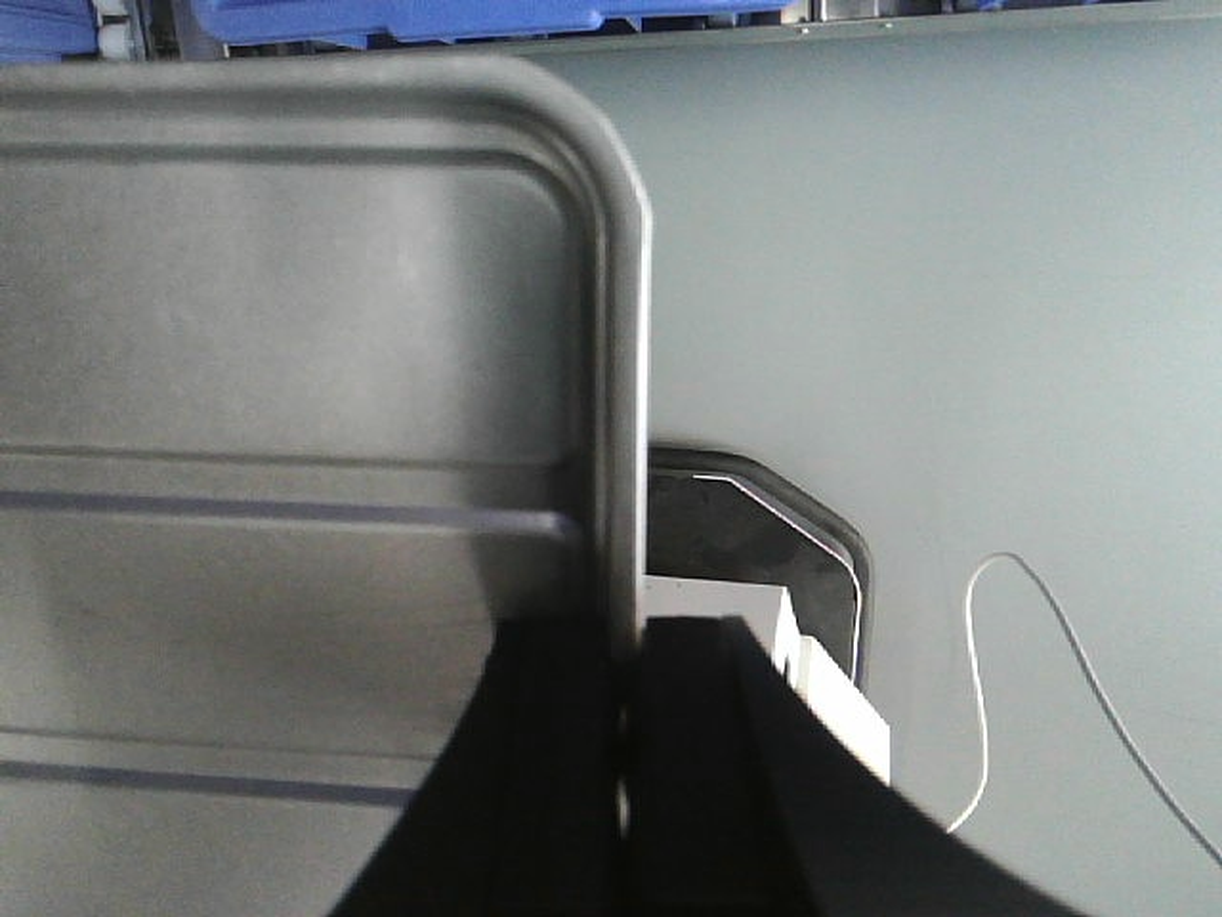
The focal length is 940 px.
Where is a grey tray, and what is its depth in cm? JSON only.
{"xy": [325, 304], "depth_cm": 11.8}
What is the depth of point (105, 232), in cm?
11.4
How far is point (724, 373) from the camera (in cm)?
101.7
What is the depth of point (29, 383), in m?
0.117
